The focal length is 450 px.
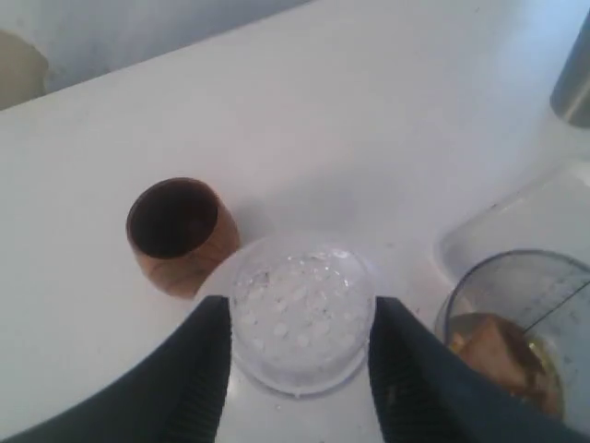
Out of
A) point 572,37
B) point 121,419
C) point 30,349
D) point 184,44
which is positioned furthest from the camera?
point 184,44

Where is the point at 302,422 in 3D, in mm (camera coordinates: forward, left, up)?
(311, -6, -150)

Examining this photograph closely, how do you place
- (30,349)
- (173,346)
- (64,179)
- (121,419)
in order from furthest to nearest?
(64,179)
(30,349)
(173,346)
(121,419)

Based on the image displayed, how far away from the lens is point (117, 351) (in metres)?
0.352

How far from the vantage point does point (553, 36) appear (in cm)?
50.2

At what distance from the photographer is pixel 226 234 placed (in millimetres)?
326

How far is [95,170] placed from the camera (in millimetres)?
450

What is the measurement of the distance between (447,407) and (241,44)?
523 mm

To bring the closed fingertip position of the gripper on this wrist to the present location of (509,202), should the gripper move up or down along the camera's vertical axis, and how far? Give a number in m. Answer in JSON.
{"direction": "up", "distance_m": 0.031}

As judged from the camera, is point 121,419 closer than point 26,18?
Yes

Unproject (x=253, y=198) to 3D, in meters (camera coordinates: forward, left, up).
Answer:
(0.415, 0.037, 0.002)

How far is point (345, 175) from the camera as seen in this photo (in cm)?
42.1

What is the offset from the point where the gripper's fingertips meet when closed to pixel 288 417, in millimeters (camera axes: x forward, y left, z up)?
(194, 6, -116)

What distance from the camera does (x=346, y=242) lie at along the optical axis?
0.383m

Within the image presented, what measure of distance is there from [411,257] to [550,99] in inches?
9.02

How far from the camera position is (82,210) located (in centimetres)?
42.5

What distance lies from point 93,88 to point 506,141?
440mm

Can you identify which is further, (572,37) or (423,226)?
(572,37)

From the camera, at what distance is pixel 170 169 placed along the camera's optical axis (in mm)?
442

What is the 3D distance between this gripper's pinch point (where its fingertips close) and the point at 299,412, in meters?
0.225

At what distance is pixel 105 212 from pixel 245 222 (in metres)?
0.133

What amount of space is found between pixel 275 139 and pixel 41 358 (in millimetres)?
272

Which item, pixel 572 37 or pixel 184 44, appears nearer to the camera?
pixel 572 37

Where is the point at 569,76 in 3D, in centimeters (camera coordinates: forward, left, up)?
(41.2, -24.7, 11.3)

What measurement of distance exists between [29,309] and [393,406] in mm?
368

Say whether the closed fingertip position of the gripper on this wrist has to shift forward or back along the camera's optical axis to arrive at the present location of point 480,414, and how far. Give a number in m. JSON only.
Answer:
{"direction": "back", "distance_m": 0.053}

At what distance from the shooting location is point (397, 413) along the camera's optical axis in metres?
0.093
